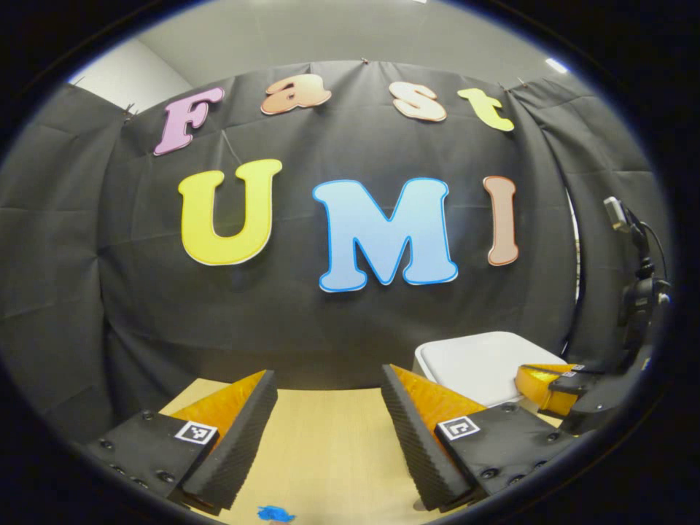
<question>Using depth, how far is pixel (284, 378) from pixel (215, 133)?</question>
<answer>Around 84.3 cm.</answer>
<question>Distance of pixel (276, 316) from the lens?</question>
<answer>Around 55.5 cm.</answer>
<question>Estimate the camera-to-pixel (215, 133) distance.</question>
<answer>Around 51.1 cm.</answer>
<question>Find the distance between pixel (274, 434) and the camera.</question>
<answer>Around 35.5 cm.</answer>
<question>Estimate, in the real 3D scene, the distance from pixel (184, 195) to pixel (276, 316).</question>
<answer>Around 46.2 cm.</answer>
